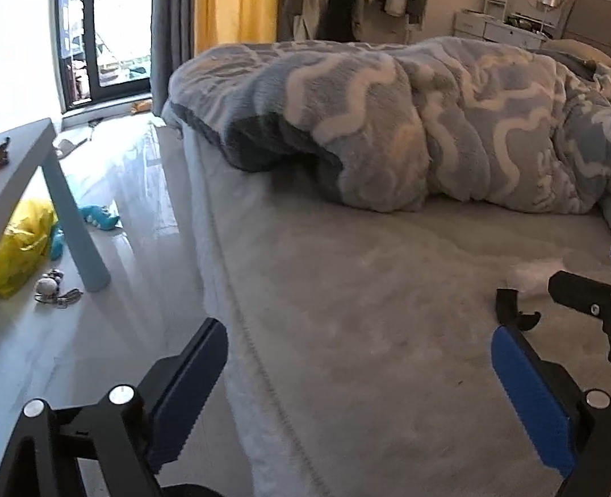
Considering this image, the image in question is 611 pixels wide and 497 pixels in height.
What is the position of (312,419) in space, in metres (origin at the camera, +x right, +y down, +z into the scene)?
(0.001, 0.106, 0.197)

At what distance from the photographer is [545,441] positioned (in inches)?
2.46

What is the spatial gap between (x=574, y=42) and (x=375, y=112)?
1814 millimetres

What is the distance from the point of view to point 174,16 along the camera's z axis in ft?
4.507

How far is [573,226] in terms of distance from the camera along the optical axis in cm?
37.3

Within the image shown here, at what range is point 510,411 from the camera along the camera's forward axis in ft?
0.589

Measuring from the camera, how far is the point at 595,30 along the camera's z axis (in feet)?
3.709

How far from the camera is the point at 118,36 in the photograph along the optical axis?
5.407 ft

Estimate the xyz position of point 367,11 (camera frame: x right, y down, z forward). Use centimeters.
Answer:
(32.3, -141.8, 172.0)

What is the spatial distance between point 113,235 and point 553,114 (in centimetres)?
115.9

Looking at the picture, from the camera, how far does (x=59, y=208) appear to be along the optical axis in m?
0.672

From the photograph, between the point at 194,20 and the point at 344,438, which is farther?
the point at 194,20

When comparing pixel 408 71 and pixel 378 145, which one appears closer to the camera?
pixel 378 145

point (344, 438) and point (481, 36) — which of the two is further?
point (481, 36)

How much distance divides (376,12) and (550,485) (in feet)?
7.417

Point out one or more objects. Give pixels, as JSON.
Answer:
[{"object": "yellow bag", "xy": [16, 248]}]

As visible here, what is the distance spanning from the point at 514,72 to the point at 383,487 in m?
0.501

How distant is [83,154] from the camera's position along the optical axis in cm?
140.8
